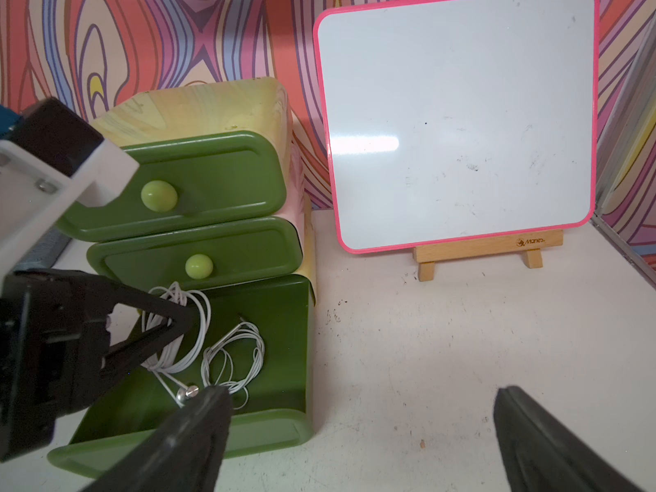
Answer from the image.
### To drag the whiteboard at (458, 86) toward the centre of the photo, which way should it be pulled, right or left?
left

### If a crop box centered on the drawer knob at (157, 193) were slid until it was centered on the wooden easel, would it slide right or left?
right

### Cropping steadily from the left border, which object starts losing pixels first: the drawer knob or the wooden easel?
the drawer knob

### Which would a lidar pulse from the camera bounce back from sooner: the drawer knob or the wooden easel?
the drawer knob

